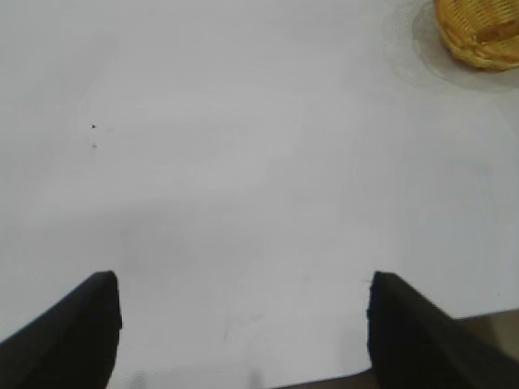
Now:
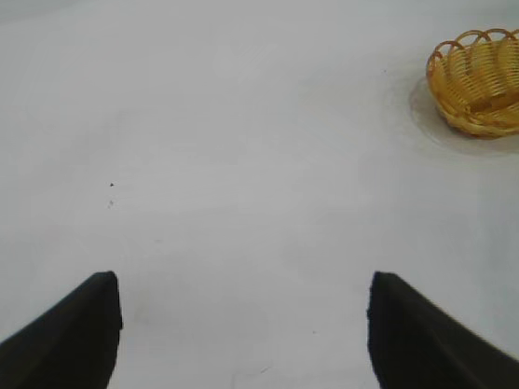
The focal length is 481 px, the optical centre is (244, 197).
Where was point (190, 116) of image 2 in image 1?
[176, 47]
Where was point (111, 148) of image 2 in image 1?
[92, 85]
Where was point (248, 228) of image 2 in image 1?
[241, 172]
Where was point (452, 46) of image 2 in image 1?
out of view
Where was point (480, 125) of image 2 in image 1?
[486, 59]
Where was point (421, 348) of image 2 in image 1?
on the gripper
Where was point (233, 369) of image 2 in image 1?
[229, 317]
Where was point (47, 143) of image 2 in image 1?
[22, 79]
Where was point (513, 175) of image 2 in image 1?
[517, 113]
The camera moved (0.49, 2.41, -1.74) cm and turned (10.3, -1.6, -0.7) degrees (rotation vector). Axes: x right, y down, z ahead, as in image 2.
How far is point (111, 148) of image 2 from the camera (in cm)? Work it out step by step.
Match in image 1: (92, 85)
Lens distortion: small
Without the rotation = (92, 85) rotated by (-10.3, 1.6, 0.7) degrees = (111, 172)
Shift in y = 172 − 148 = 24 px
Pixels from centre = 172 − 197 = -25 px
Depth = (focal length × move down − pixels from centre × move ahead) / shift = (481 × 2.41 − (-25) × (-1.74)) / 24 = (1159.21 − 43.5) / 24 = 1115.71 / 24 = 46.5 cm
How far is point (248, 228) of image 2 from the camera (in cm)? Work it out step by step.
Match in image 1: (241, 172)
Lens distortion: small
Without the rotation = (241, 172) rotated by (-10.3, 1.6, 0.7) degrees = (254, 259)
Shift in y = 259 − 228 = 31 px
Pixels from centre = 259 − 197 = 62 px
Depth = (focal length × move down − pixels from centre × move ahead) / shift = (481 × 2.41 − 62 × (-1.74)) / 31 = (1159.21 − (-107.88)) / 31 = 1267.09 / 31 = 40.9 cm
